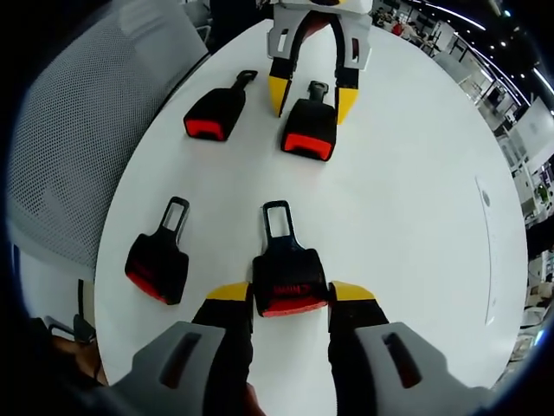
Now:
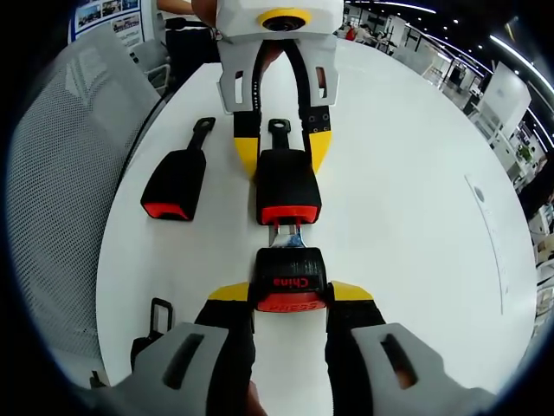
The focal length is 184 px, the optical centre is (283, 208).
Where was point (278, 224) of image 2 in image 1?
[297, 154]
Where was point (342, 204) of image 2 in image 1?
[354, 158]
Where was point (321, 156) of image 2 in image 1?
[346, 109]
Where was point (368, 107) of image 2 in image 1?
[396, 93]
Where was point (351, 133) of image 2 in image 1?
[375, 108]
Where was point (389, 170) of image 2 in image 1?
[402, 146]
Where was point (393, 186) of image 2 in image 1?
[403, 159]
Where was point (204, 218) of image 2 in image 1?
[235, 143]
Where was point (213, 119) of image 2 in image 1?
[255, 72]
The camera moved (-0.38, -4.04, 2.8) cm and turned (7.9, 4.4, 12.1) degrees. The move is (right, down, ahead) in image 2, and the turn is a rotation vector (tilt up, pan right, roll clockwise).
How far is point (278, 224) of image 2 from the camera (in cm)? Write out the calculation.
In image 1: (297, 154)
Lens distortion: small
Corrected for the turn = (297, 154) rotated by (-7.9, -4.4, -12.1) degrees = (274, 180)
Disparity in y = 180 - 224 = -44 px
Pixels from centre = 180 - 208 = -28 px
Depth = (focal length * move down - pixels from centre * move ahead) / disparity = (184 * (-4.04) - (-28) * 2.8) / (-44) = (-743.36 - (-78.4)) / (-44) = -664.96 / (-44) = 15.1 cm
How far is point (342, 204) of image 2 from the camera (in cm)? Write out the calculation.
In image 1: (354, 158)
Lens distortion: too large to triangulate
Depth by eye ≈ 17.6 cm
